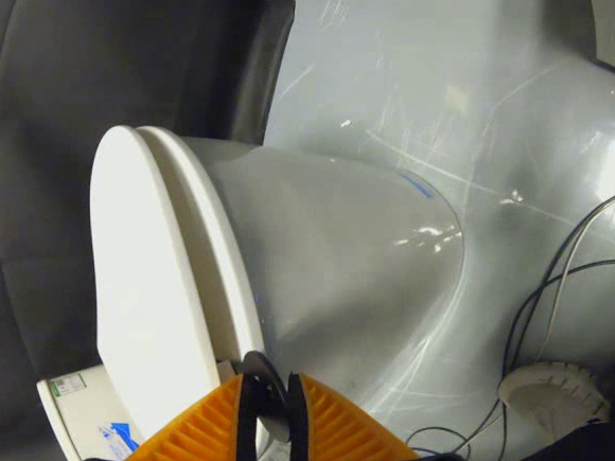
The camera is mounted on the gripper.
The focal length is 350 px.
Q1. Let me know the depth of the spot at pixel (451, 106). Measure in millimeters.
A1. 472

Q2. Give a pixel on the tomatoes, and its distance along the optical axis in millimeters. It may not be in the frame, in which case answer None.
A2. None

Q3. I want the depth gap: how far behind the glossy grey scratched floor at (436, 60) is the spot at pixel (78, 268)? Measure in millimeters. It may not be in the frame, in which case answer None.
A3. 197

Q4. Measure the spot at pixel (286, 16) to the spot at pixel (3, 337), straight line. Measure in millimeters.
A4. 1130

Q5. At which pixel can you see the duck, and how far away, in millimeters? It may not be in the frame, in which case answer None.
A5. None

